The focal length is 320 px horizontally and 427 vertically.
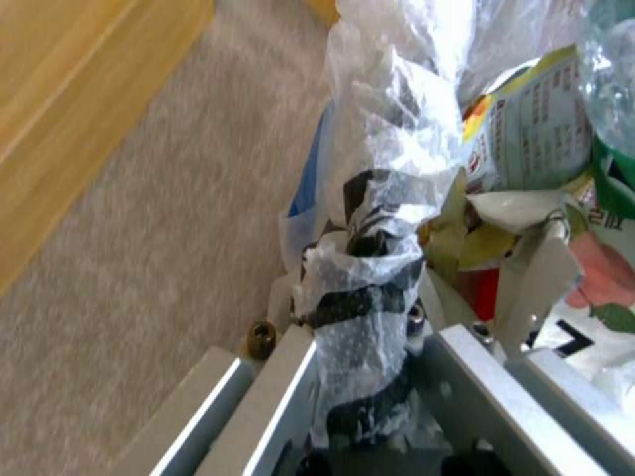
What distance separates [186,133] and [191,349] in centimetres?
17.0

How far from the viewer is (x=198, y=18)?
0.348 metres

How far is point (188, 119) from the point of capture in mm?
347

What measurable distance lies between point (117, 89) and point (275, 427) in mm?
311

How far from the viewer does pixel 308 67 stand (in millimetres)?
389

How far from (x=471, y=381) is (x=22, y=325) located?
0.367 metres

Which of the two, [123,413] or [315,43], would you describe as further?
[315,43]

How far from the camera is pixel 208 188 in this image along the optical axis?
34.0 cm

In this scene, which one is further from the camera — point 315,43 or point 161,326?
point 315,43

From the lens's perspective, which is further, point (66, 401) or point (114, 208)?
point (114, 208)

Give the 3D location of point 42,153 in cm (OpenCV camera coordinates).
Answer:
(-21.8, -5.2, 25.2)

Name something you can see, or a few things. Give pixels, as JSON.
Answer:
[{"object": "bin", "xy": [310, 178]}]

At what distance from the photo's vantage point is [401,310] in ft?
0.321

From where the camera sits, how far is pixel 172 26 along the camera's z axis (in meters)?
0.317

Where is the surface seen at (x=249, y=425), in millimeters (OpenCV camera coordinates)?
(-15, 31, 71)

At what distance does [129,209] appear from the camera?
319mm

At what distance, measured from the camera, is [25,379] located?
0.279 metres

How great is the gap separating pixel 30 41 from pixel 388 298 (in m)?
0.303
